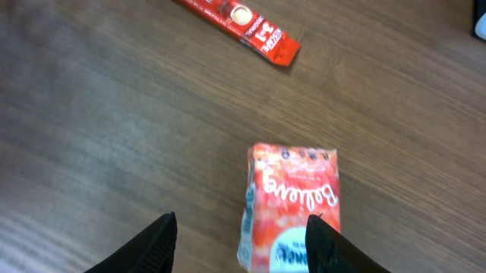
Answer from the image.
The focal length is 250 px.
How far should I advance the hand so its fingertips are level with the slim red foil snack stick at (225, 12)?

14.7 cm

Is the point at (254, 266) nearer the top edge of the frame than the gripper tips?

no

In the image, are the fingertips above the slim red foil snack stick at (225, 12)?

no

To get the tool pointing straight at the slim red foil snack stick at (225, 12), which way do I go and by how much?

1.3 cm left, 7.9 cm up

